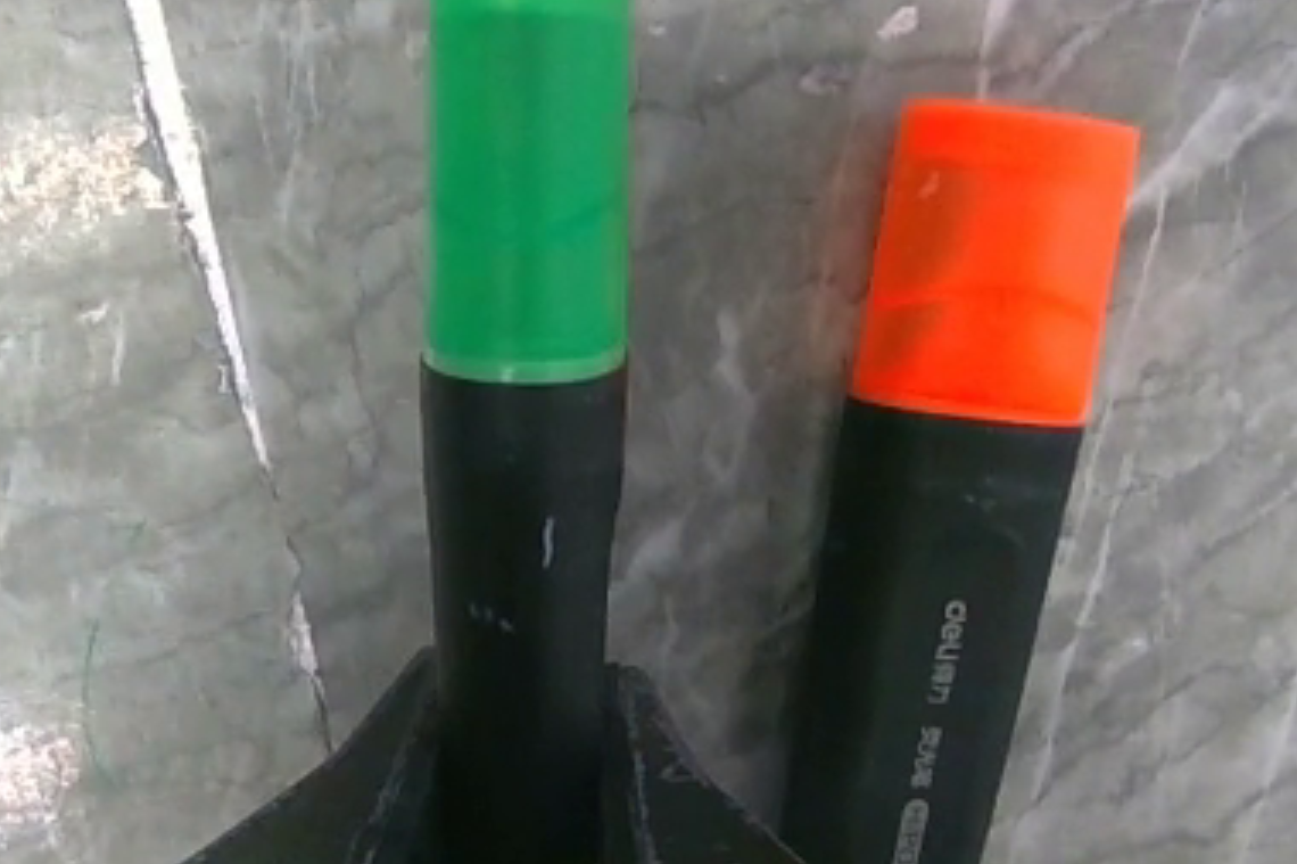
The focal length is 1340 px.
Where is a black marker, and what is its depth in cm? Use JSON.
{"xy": [960, 428], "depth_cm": 14.2}
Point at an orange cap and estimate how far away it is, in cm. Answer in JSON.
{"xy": [984, 319], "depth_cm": 13.9}
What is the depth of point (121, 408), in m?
0.140
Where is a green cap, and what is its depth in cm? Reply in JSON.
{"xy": [527, 302], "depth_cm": 10.2}
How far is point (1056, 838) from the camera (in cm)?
17.4
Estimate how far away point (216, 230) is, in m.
0.138
